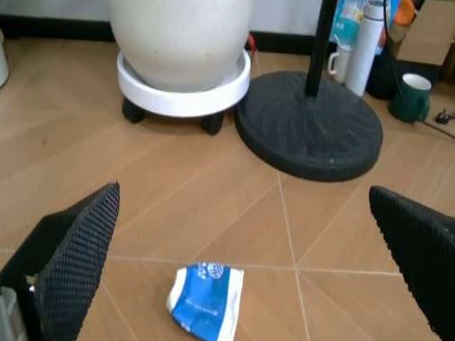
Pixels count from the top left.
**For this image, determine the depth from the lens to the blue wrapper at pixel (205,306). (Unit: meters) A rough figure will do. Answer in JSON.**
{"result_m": 0.47}

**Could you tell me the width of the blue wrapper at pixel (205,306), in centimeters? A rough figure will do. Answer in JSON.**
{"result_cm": 11}

